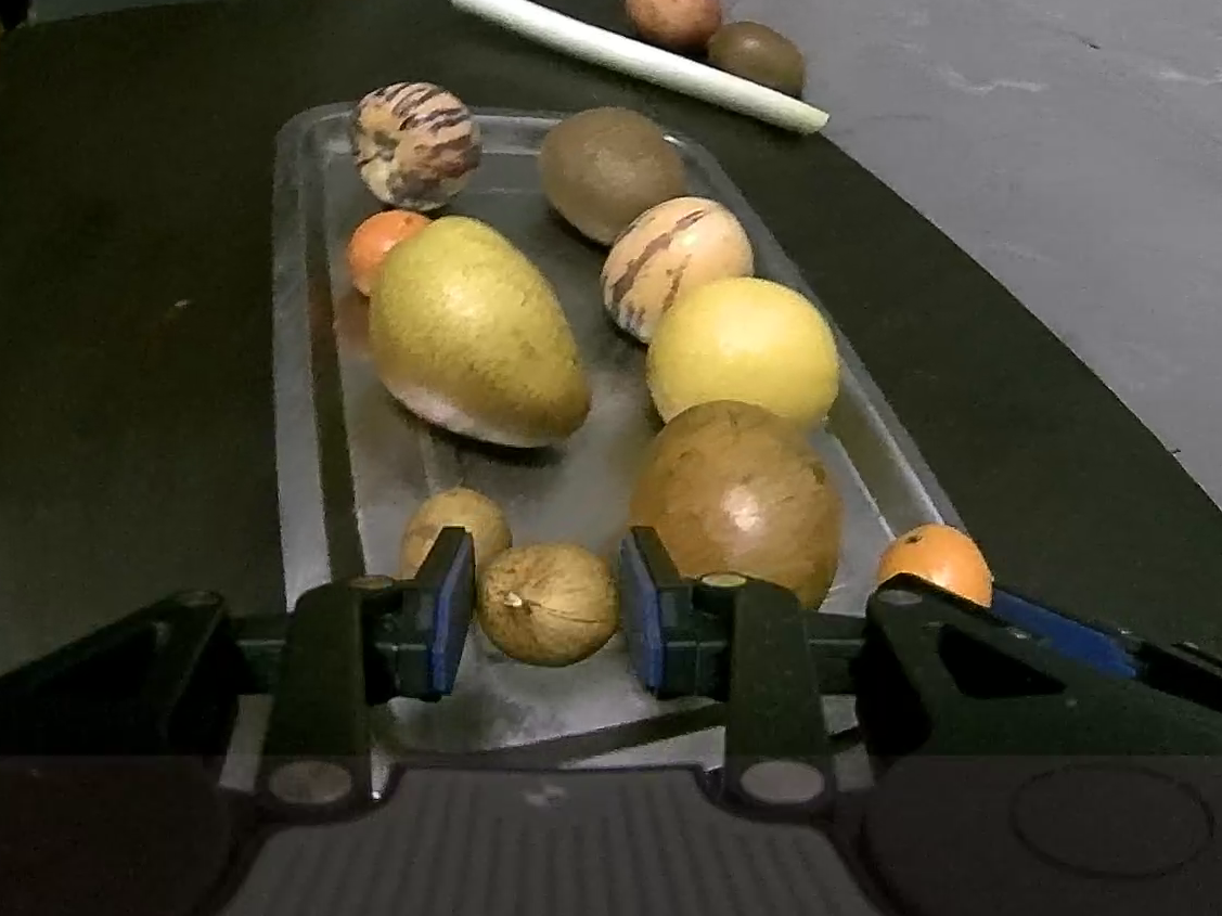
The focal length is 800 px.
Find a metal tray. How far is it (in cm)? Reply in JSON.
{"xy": [307, 297], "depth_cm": 25.0}
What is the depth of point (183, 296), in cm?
25.5
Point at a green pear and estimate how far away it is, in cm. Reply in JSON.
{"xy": [470, 346], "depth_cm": 19.6}
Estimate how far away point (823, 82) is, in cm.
46.5
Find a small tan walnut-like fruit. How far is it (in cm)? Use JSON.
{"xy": [545, 601], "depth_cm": 14.0}
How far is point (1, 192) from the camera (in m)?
0.275
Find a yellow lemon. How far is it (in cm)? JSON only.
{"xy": [741, 351], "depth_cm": 21.0}
